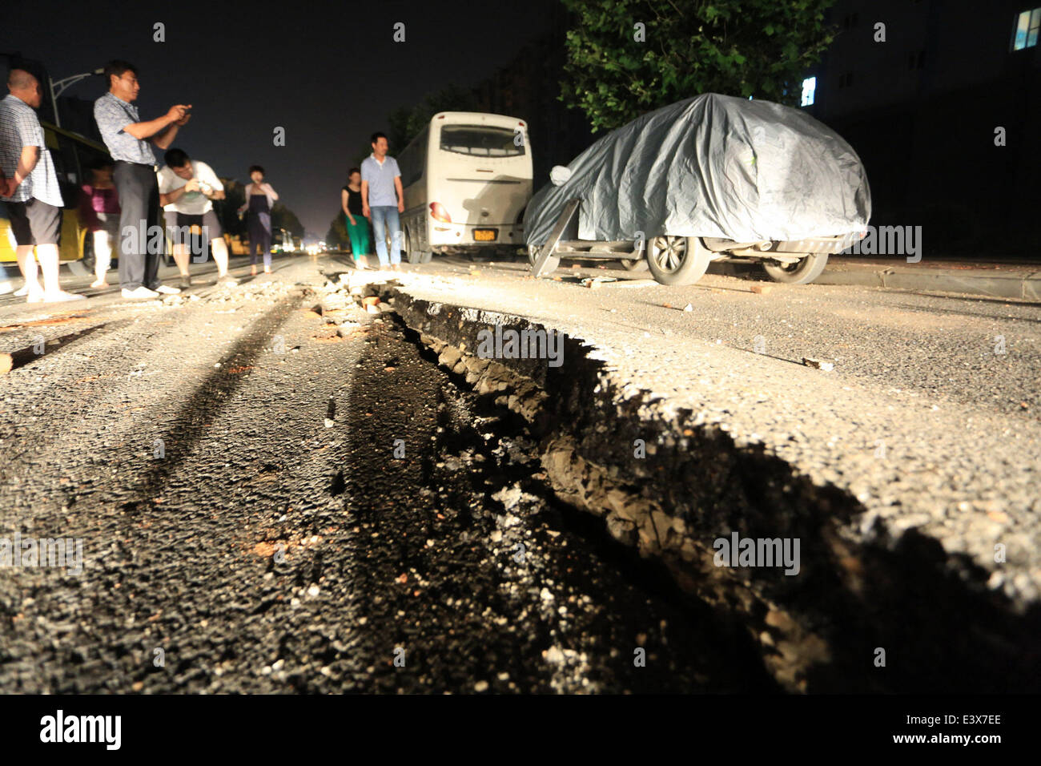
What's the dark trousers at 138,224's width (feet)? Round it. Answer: 1 ft or so.
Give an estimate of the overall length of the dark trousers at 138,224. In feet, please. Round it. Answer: Roughly 3 ft.
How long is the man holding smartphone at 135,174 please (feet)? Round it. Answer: That's around 6 ft.
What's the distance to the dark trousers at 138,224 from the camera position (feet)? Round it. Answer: Estimated at 15 ft.
